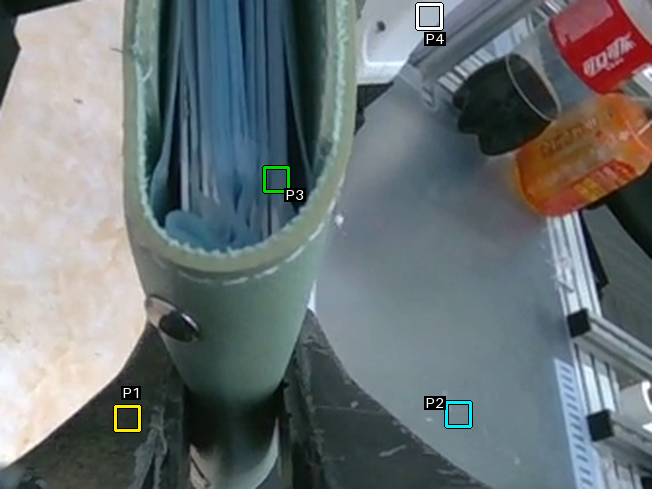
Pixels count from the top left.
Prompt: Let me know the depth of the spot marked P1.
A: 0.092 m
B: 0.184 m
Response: A

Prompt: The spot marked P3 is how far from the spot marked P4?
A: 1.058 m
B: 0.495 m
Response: B

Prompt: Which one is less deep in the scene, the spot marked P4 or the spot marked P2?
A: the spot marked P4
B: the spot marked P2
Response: A

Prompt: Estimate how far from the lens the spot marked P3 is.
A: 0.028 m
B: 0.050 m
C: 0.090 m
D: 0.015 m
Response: C

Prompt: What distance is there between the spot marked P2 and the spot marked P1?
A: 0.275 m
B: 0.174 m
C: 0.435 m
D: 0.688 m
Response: D

